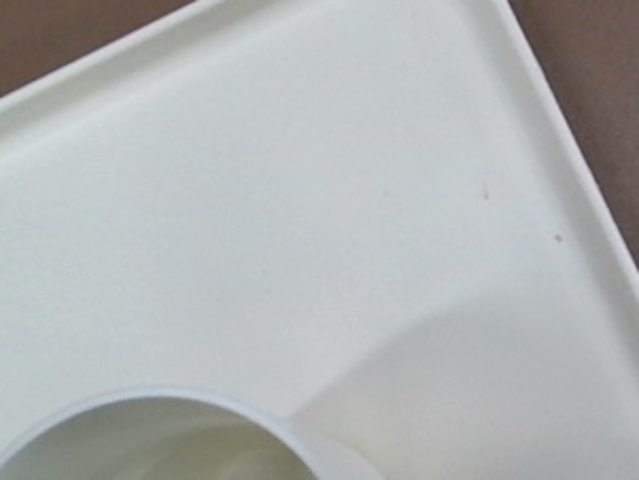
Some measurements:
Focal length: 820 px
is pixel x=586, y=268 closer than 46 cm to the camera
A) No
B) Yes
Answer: B) Yes
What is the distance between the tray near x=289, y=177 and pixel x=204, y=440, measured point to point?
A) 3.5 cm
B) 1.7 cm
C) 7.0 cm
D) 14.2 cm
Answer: C) 7.0 cm
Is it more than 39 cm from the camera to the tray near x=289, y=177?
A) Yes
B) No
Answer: B) No
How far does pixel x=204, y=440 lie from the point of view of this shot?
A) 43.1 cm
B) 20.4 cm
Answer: B) 20.4 cm
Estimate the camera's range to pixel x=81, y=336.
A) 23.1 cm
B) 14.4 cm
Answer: A) 23.1 cm
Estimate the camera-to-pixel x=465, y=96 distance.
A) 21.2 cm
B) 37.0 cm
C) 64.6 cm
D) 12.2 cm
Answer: A) 21.2 cm
